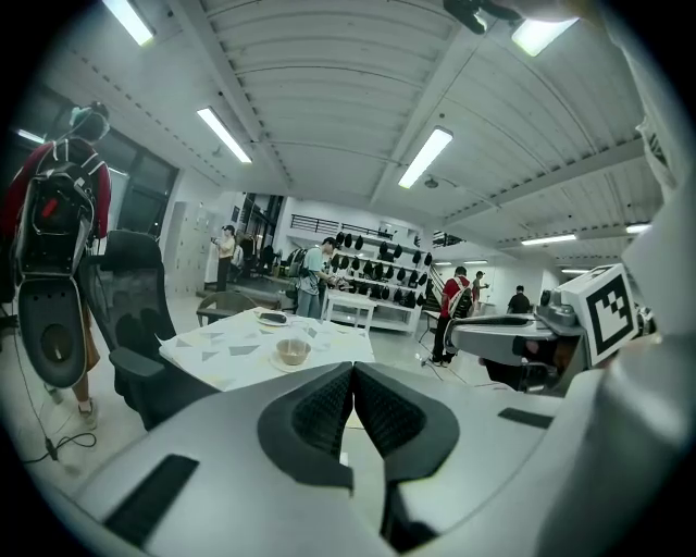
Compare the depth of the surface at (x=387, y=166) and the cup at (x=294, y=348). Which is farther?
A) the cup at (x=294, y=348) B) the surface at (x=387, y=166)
B) the surface at (x=387, y=166)
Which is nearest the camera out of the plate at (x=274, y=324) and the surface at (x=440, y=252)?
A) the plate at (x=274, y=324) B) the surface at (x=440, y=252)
A) the plate at (x=274, y=324)
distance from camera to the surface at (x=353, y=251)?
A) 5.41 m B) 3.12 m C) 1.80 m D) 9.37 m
B) 3.12 m
